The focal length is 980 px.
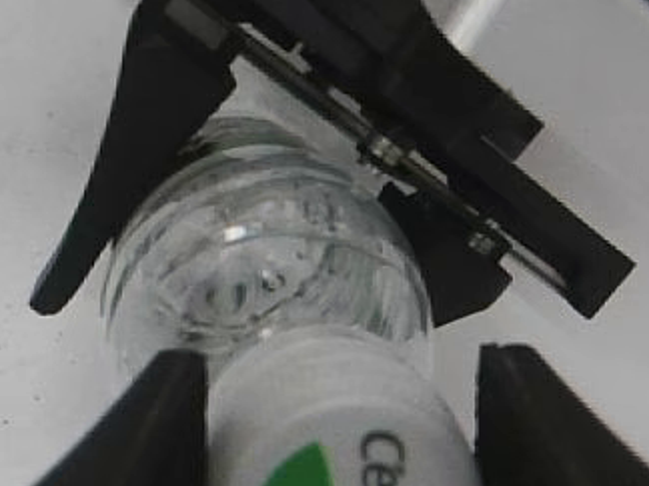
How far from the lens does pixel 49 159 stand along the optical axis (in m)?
0.18

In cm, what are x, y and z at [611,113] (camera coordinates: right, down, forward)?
(2.9, -1.3, 9.7)

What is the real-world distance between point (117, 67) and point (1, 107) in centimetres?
2.2

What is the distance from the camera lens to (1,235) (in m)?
0.18

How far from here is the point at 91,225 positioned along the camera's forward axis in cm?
14.4

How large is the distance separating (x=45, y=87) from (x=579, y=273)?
3.96 inches

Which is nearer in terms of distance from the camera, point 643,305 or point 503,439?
point 503,439

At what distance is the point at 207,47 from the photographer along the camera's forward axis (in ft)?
0.46

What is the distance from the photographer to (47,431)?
7.45 inches

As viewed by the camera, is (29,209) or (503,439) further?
(29,209)

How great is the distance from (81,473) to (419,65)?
66 mm

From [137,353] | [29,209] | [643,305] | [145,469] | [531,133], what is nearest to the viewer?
[145,469]

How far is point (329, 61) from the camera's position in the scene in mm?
132

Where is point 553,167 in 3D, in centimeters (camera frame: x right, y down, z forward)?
(5.0, -1.6, 21.1)

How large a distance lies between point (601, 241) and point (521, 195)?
0.069 ft

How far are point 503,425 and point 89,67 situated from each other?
11.3 cm

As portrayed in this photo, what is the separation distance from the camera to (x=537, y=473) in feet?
0.30

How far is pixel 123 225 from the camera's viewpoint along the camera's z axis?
0.14 m

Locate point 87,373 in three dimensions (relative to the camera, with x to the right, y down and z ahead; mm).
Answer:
(-45, 25, 190)

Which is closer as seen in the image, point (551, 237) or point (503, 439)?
point (503, 439)

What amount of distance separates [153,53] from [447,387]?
0.11 metres

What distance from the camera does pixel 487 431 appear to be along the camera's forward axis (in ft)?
0.36

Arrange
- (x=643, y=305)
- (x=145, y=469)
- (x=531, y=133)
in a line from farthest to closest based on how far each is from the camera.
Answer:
(x=643, y=305), (x=531, y=133), (x=145, y=469)
